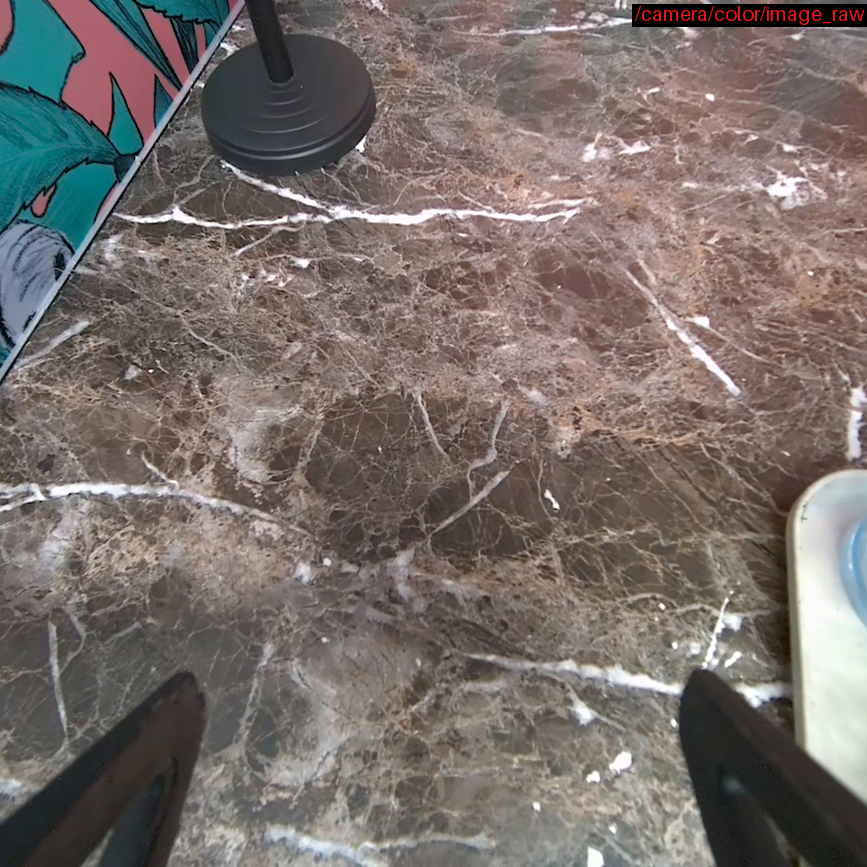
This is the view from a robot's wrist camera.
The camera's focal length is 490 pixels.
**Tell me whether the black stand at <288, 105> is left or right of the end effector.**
Left.

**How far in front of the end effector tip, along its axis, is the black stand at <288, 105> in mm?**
Roughly 297 millimetres.

